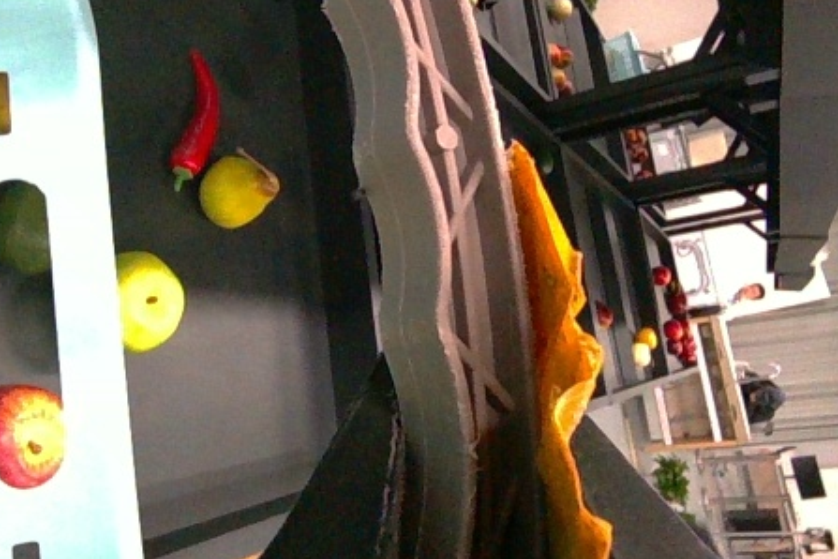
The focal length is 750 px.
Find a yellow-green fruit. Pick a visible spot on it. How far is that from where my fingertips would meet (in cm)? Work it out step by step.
Where the fingertips would meet: at (454, 373), depth ≈ 10.2 cm
Yellow-green fruit: at (237, 190), depth ≈ 72.5 cm
Ahead = object depth − fingertip depth = 72.5 − 10.2 = 62.3 cm
Right of the fingertips ≈ -15.6 cm
Down from the fingertips ≈ -4.6 cm
Distance = √(ahead² + right² + down²) = √(62.3² + (-15.6)² + (-4.6)²) = 64.4 cm
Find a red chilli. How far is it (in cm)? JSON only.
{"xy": [195, 143], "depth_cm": 72.5}
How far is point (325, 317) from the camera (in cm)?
90.1
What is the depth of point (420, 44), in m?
0.09
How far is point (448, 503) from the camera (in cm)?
7.3
